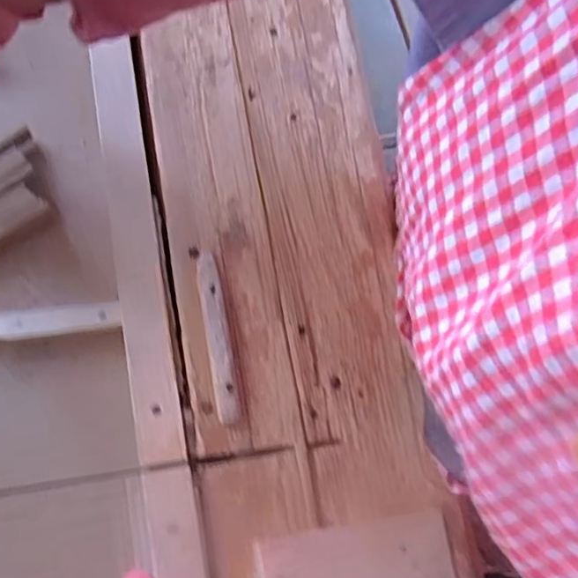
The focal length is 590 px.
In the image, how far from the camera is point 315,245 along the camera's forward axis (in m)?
0.45

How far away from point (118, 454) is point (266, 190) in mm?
224

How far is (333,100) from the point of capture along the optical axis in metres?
0.49

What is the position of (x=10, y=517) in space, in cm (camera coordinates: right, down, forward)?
(-19.7, 16.1, 38.4)

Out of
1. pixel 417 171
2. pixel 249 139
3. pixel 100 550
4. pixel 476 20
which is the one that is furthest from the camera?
pixel 249 139

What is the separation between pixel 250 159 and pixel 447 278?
0.26 metres

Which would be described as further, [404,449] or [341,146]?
[341,146]

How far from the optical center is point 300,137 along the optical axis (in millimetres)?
478

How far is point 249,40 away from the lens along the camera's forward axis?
496mm

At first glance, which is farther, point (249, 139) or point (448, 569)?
point (249, 139)

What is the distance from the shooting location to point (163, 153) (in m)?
0.43

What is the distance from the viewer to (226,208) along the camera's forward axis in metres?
0.44

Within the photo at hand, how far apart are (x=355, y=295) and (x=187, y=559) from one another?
21.7cm

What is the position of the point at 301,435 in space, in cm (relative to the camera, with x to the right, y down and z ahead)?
(0.7, 10.1, 39.9)

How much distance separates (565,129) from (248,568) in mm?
302

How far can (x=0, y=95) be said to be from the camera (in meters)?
0.50

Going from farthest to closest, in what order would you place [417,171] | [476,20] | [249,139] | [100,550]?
[249,139], [100,550], [417,171], [476,20]

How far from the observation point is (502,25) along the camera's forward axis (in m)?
0.22

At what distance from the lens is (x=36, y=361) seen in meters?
0.42

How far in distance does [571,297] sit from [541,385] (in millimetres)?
31

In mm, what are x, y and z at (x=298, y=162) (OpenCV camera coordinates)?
(4, -95, 472)

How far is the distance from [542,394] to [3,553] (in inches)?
14.42
